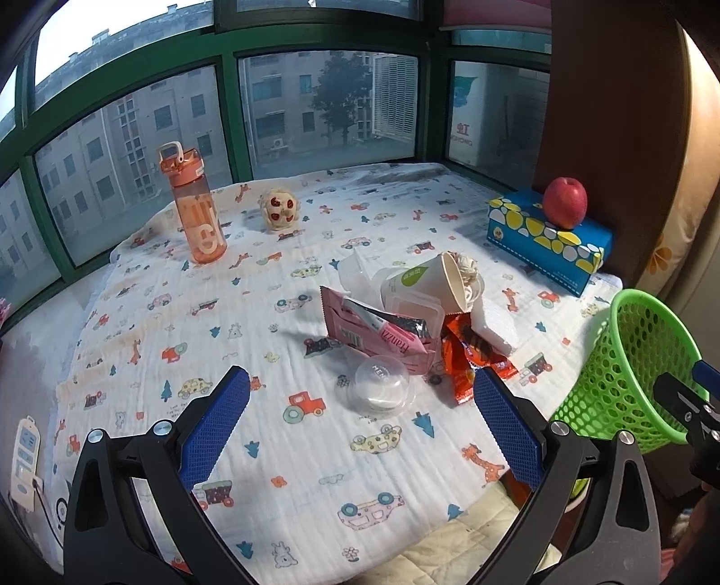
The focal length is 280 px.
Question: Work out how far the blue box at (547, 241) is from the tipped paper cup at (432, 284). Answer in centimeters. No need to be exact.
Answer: They're about 26 centimeters apart.

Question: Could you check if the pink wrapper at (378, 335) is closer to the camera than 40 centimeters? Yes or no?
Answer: Yes.

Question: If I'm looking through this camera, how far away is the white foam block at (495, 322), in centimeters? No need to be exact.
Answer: Approximately 28 centimeters.

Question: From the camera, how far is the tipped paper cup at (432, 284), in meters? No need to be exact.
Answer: Around 0.27 meters.

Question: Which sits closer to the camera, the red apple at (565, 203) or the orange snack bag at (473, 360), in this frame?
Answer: The orange snack bag.

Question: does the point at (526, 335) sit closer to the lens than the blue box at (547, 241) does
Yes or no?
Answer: Yes.

